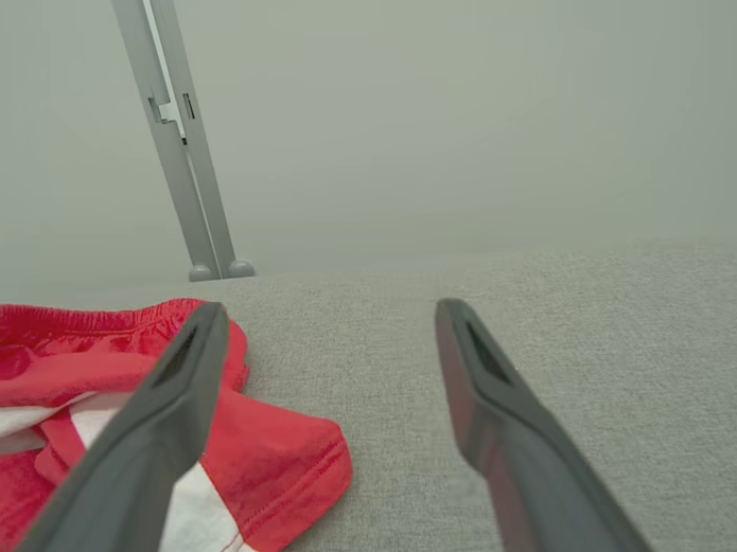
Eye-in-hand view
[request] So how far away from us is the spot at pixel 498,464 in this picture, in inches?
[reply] 3.2 inches
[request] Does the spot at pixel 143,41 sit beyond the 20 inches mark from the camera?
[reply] yes
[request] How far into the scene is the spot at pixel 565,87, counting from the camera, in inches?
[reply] 28.6 inches
